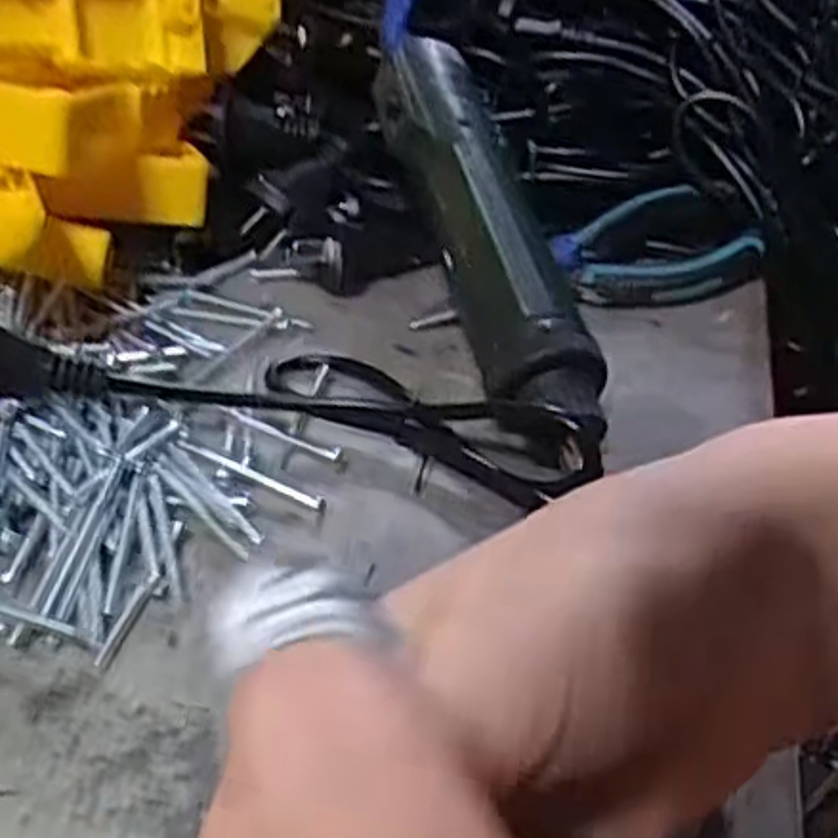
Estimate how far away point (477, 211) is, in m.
0.385
